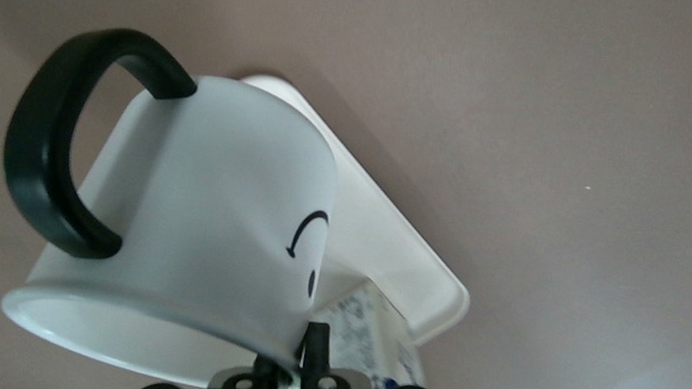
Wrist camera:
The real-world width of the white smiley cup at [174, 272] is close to 0.093 meters.
